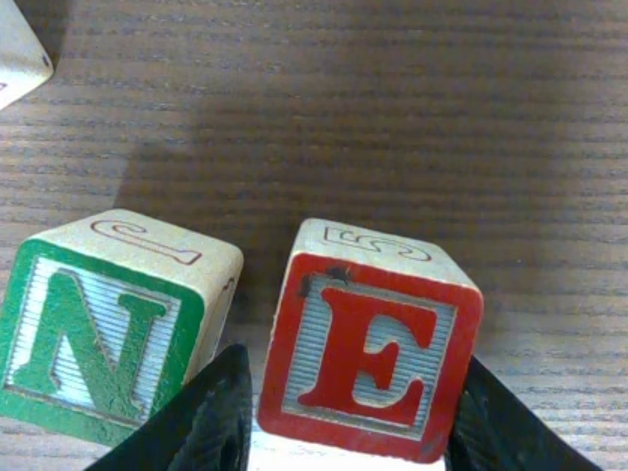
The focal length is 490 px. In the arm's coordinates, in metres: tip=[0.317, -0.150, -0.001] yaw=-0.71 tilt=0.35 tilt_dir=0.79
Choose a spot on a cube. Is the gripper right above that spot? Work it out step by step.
Cube: pixel (382, 300)
Spot straight below the gripper: (335, 373)
Offset right in the image: about 0.006 m
Offset up in the image: about 0.021 m
Image right, in the arm's axes = (cos(yaw), sin(yaw)) = (cos(-0.71), sin(-0.71)) = (0.758, -0.652)
Image up, in the arm's axes = (-sin(yaw), cos(yaw)) = (0.652, 0.758)
Move = offset right * image right + offset up * image up = 0.006 * (0.758, -0.652) + 0.021 * (0.652, 0.758) = (0.018, 0.012) m
New position = tip + move = (0.317, -0.150) + (0.018, 0.012) = (0.335, -0.138) m
Length of the move = sqrt(0.018^2 + 0.012^2) = 0.022 m
Lined up (within 0.02 m)? 0.022 >= 0.02, so no
